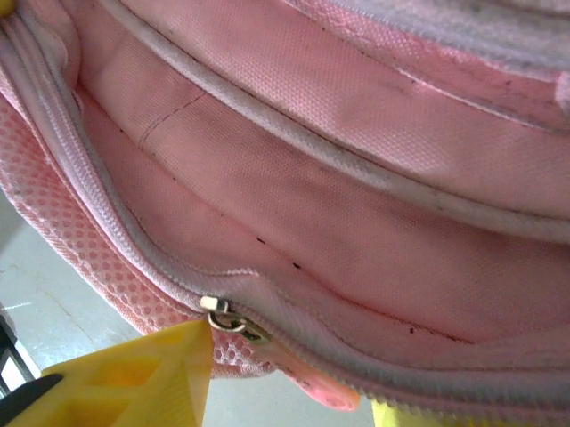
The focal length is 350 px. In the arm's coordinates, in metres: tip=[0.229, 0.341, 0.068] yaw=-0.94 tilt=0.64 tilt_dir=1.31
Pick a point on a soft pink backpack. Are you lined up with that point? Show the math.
Soft pink backpack: at (335, 153)
Where the gripper would land if it went straight down: (288, 338)
Offset right in the picture ~ 0.016 m
Offset up in the picture ~ 0.048 m
Picture right, in the arm's axes = (cos(yaw), sin(yaw)) = (cos(-0.94), sin(-0.94)) = (0.590, -0.808)
Picture up, in the arm's axes = (-sin(yaw), cos(yaw)) = (0.808, 0.590)
Move = offset right * picture right + offset up * picture up = 0.016 * (0.590, -0.808) + 0.048 * (0.808, 0.590) = (0.048, 0.015) m
Goal = tip + move = (0.229, 0.341) + (0.048, 0.015) = (0.277, 0.356) m
Distance to move = sqrt(0.048**2 + 0.015**2) = 0.050 m
Lined up (within 0.02 m)? 0.050 >= 0.02, so no
